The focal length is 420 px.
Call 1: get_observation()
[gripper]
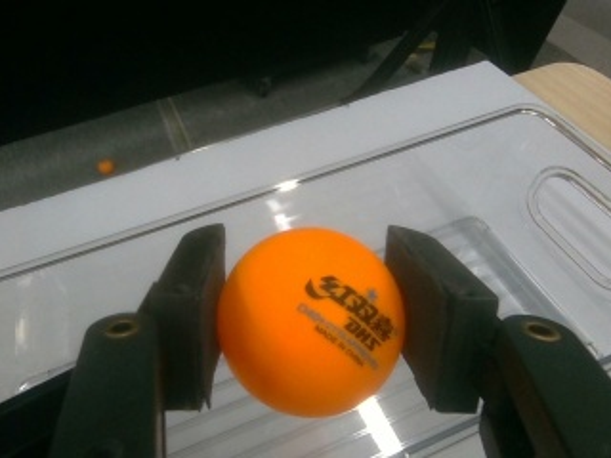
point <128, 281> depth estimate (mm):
206
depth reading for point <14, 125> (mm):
979
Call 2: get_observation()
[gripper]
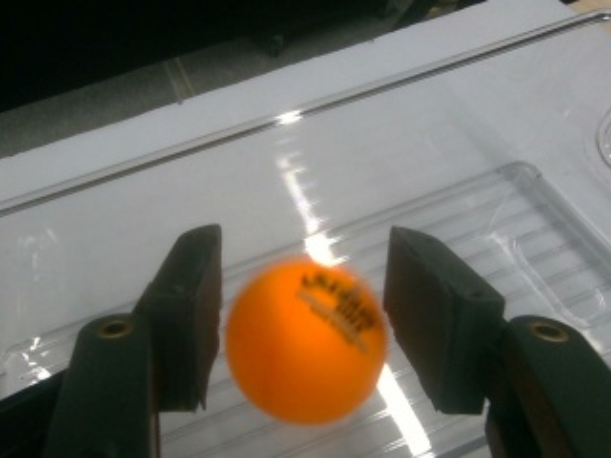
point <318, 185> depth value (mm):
198
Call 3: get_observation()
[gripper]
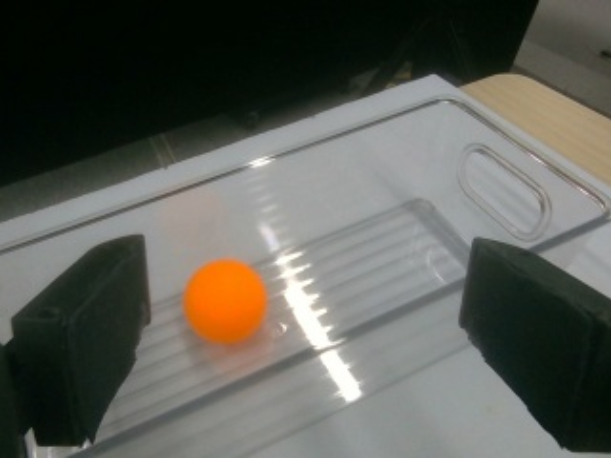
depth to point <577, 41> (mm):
1837
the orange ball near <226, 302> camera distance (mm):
184
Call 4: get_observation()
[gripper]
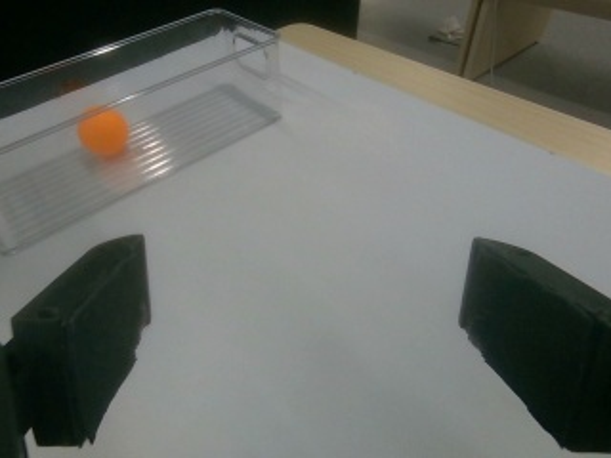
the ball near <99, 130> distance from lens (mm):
267
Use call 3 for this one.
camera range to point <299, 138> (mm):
325
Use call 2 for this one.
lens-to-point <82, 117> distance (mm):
1159
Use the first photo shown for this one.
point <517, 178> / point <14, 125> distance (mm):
1166
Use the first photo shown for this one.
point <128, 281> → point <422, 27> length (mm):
1259
